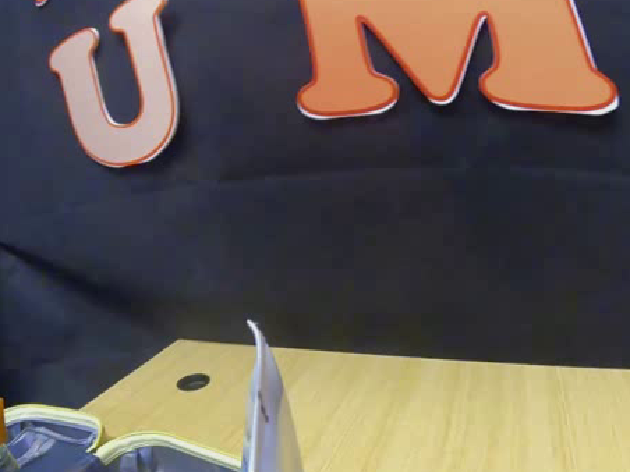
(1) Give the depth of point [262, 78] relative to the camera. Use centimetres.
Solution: Approx. 53.2 cm.
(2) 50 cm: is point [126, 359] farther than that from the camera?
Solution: Yes.
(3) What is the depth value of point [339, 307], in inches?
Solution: Approx. 24.7 in.
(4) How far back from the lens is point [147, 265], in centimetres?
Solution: Approx. 71.3 cm.
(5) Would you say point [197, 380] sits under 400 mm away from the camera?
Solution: No.
